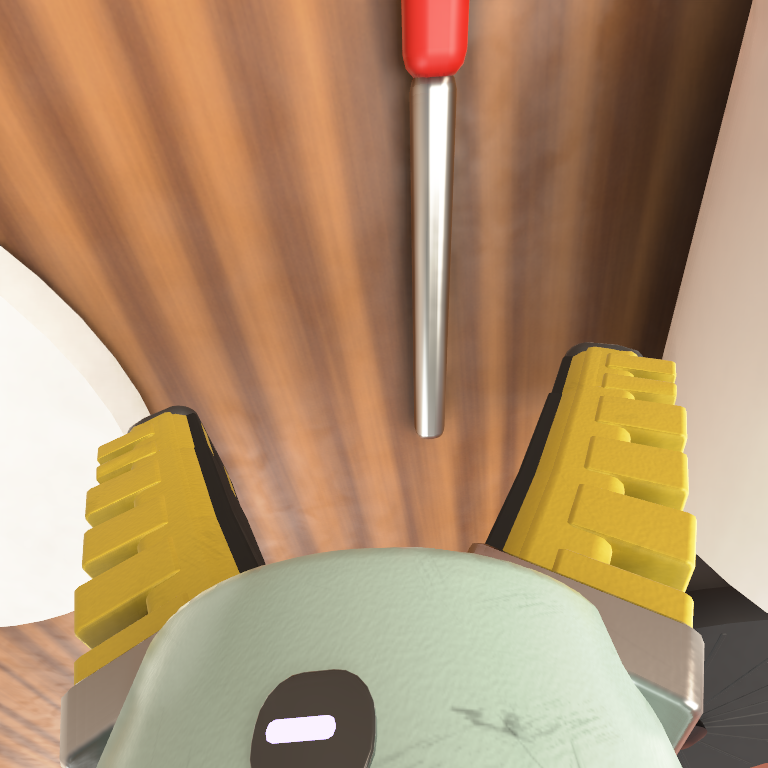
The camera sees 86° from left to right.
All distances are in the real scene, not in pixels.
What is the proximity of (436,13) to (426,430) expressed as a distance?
0.22 metres

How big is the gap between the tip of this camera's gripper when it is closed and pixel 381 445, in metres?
0.21

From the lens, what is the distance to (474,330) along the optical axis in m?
0.28

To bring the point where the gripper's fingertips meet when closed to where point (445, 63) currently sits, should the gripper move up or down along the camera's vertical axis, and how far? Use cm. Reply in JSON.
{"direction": "up", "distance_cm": 15.0}

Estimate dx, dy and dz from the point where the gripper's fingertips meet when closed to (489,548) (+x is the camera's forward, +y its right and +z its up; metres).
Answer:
(-0.059, 0.016, -0.011)

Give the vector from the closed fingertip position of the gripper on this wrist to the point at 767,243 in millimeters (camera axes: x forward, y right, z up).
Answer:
(23, 133, 61)

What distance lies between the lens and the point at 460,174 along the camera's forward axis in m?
0.22

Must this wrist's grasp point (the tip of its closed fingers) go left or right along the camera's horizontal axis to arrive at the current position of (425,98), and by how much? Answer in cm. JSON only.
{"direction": "right", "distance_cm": 2.0}

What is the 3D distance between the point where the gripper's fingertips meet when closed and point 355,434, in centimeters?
20.4

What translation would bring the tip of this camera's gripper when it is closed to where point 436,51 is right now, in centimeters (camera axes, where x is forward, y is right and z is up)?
(5.6, 2.3, 15.3)

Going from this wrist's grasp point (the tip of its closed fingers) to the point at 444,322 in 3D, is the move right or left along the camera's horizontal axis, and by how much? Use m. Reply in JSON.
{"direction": "right", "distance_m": 0.037}

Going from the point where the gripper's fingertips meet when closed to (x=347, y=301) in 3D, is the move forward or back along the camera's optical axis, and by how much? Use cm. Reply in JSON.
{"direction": "forward", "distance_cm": 14.3}

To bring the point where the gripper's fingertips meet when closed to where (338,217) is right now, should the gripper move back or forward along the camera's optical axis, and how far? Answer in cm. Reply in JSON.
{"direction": "forward", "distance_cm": 11.5}

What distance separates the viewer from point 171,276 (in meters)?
0.25

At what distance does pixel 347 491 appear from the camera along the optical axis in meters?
0.35

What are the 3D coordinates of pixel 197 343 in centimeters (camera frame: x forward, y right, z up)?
(27.2, -12.4, 2.7)

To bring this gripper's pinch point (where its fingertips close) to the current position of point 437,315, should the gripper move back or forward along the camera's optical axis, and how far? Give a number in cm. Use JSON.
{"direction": "forward", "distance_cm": 12.7}

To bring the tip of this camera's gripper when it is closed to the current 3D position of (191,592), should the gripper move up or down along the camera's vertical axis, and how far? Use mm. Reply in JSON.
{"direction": "down", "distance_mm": 20}
